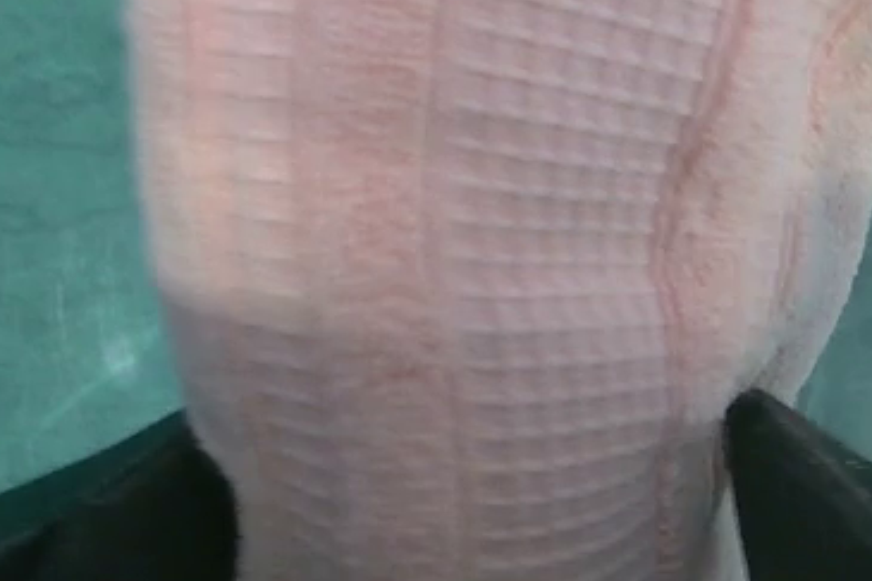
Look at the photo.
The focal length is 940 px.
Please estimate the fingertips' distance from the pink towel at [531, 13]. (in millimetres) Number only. 68
